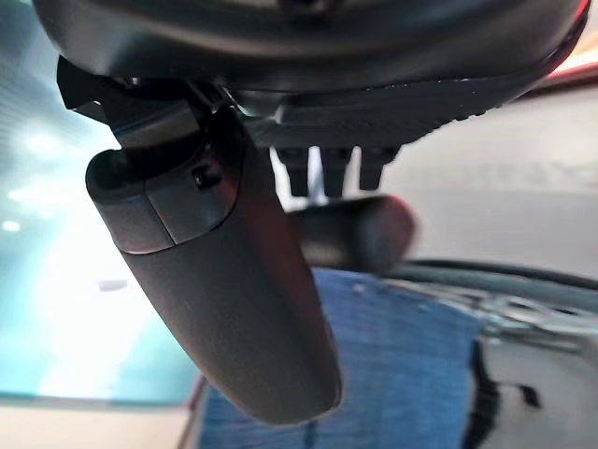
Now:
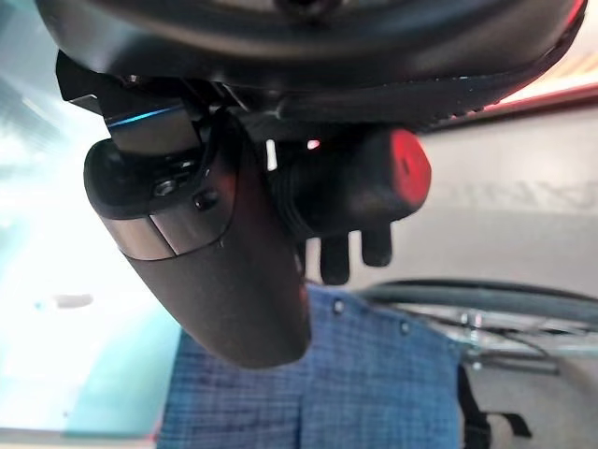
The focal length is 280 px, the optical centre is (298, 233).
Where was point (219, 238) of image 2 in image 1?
on the gripper
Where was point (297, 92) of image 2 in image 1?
on the gripper
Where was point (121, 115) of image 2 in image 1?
on the gripper
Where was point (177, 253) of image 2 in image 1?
on the gripper
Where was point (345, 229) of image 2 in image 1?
on the gripper
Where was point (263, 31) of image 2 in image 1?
on the gripper
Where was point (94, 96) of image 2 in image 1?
on the gripper
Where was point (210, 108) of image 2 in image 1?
on the gripper
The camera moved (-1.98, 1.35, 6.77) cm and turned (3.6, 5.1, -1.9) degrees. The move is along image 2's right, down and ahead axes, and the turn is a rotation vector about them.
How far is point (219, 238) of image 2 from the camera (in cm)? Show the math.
In image 1: it moves with the camera, so can't triangulate
Depth ≈ 5.8 cm
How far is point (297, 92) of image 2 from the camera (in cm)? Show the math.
In image 1: it moves with the camera, so can't triangulate
Depth ≈ 5.0 cm
